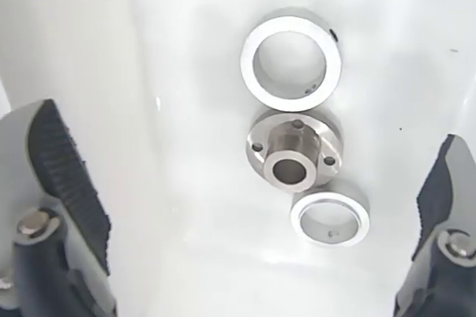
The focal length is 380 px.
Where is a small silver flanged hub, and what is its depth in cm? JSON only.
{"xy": [296, 151], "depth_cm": 19.6}
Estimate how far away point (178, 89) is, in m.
0.223
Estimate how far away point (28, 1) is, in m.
0.212
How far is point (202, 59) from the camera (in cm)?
20.9
